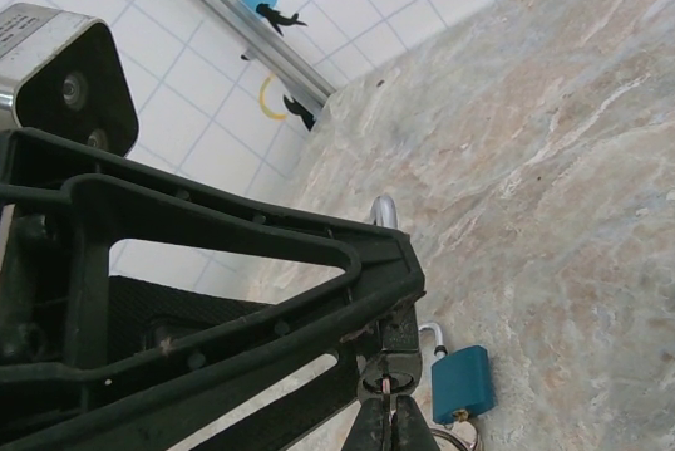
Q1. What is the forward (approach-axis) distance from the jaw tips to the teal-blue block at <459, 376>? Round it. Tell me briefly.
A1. 6 inches more.

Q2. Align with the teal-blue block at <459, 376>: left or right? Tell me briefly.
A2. The teal-blue block at <459, 376>? right.

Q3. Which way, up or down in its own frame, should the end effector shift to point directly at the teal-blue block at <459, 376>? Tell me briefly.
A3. Move down.

